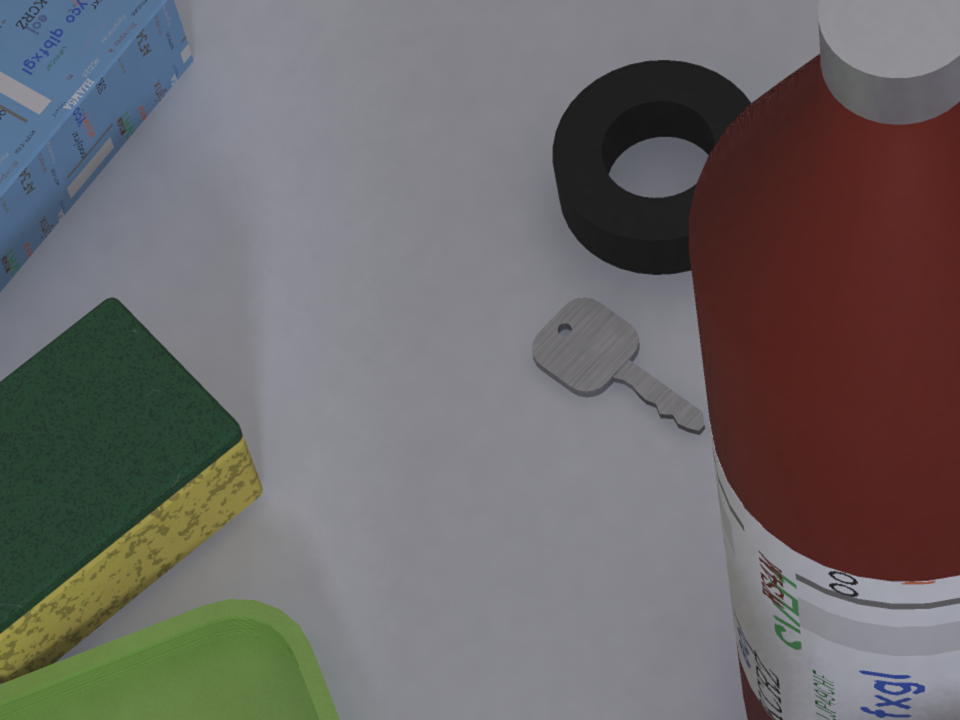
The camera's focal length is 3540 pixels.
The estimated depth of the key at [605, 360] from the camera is 0.981 m.
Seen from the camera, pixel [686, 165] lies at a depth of 1.013 m.
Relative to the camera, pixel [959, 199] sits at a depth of 0.680 m.
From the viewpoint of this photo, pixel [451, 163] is 1.022 m away.
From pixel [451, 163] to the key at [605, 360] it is 0.082 m.
